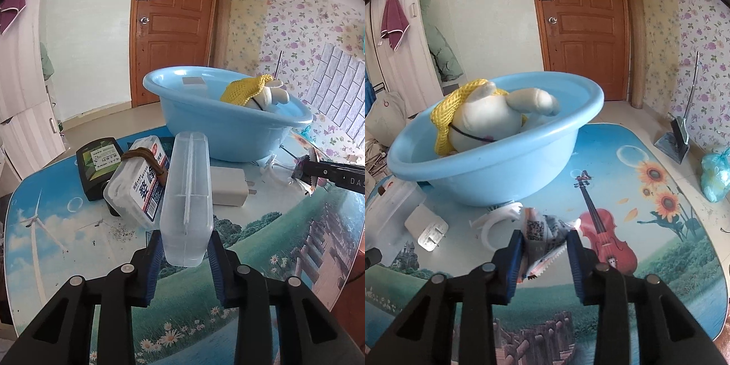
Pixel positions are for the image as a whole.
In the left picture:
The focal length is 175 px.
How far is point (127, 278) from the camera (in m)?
0.068
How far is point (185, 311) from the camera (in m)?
0.111
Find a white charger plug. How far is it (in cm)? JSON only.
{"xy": [228, 186], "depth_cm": 16.6}
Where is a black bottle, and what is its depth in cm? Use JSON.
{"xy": [99, 166], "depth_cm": 17.8}
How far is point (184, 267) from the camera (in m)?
0.135
